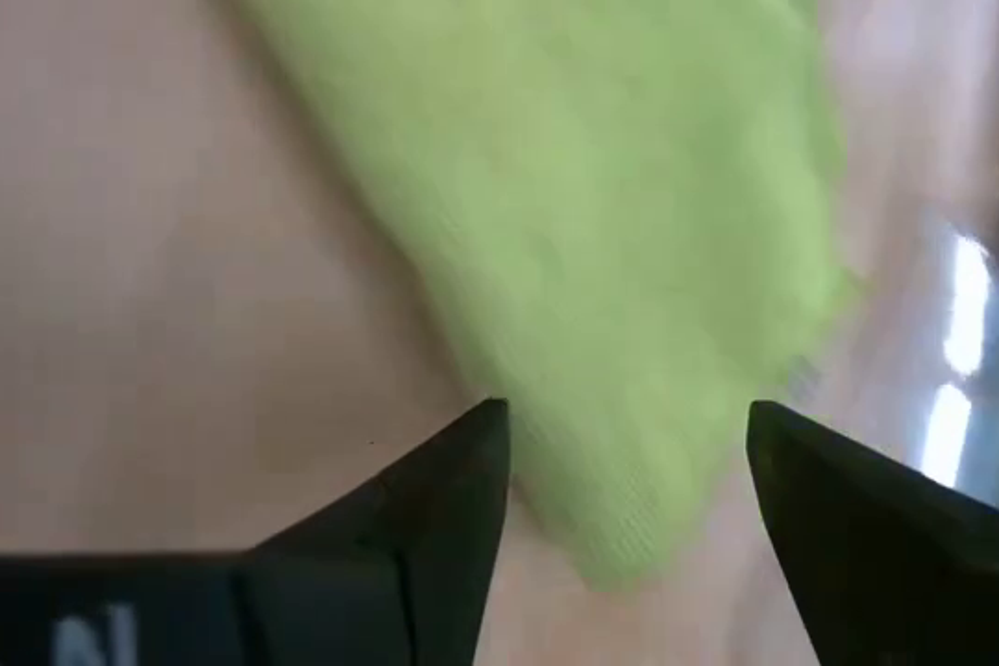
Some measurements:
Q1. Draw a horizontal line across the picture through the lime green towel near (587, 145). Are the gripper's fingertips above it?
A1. no

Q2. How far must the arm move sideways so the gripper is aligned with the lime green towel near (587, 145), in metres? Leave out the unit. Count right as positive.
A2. -0.008

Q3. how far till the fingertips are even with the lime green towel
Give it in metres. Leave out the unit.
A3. 0.057

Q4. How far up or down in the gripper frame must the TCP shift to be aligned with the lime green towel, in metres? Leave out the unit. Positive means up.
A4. 0.048

